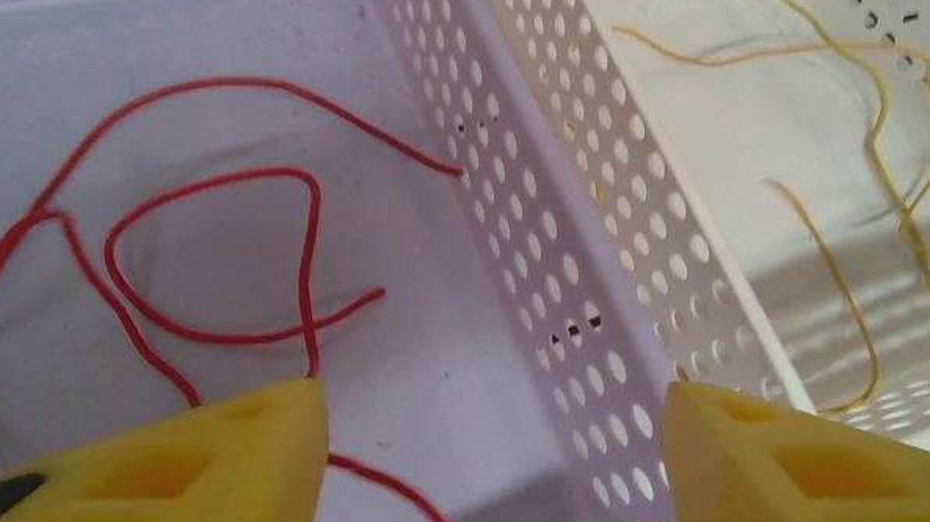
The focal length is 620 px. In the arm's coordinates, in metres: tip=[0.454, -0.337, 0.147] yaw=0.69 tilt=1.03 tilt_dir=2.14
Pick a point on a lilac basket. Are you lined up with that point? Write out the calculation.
Lilac basket: pixel (443, 10)
Going straight down, the gripper lands at: (416, 494)
Offset right in the image ≈ -0.006 m (measured parallel to the ground, though from here the point appears right of the landing spot)
Offset up in the image ≈ 0.149 m
Image right, in the arm's axes = (cos(yaw), sin(yaw)) = (cos(0.69), sin(0.69)) = (0.771, 0.637)
Image up, in the arm's axes = (-sin(yaw), cos(yaw)) = (-0.637, 0.771)
Move = offset right · image right + offset up · image up = -0.006 · (0.771, 0.637) + 0.149 · (-0.637, 0.771) = (-0.100, 0.111) m
New position = tip + move = (0.454, -0.337) + (-0.100, 0.111) = (0.354, -0.226) m
Distance to move = √((-0.100)² + 0.111²) = 0.149 m
Lined up (within 0.02 m)? 0.149 ≥ 0.02, so no
